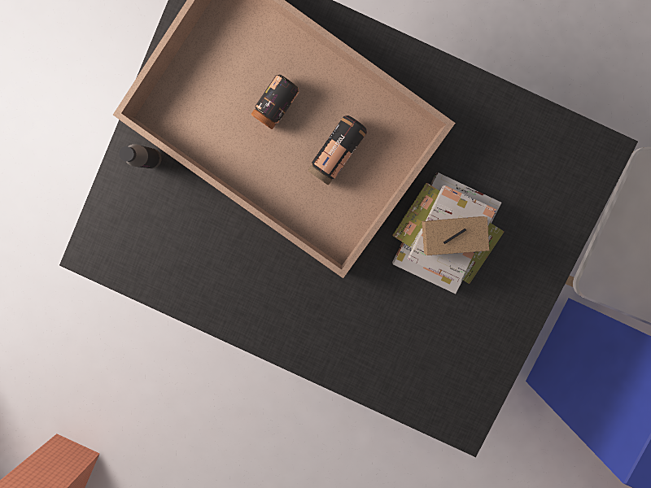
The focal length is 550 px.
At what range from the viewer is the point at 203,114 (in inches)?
48.21

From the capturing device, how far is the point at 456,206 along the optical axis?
3.794 feet

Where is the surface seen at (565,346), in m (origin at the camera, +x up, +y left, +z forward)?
(-0.339, -0.799, 1.821)

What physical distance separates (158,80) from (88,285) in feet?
3.551

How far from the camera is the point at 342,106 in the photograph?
3.973 feet

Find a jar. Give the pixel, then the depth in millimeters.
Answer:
(275, 101), 1156 millimeters

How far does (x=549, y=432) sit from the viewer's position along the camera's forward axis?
2005mm

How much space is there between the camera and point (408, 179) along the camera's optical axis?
3.768 feet

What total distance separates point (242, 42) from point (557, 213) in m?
0.791

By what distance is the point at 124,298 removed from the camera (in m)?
2.022

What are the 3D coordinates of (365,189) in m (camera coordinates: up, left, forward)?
(0.121, -0.090, 1.226)

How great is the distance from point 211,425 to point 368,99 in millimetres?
1409

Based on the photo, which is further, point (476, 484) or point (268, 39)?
point (476, 484)

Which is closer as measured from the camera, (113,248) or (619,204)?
(113,248)

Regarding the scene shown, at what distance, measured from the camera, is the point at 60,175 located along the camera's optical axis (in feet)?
6.527

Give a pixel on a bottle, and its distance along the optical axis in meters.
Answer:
[141, 156], 1.130 meters

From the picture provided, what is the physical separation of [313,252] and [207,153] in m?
0.332

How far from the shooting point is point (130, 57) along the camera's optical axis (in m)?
1.941

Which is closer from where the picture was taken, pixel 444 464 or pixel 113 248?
pixel 113 248

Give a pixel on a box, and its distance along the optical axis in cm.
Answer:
(460,242), 112.1 cm
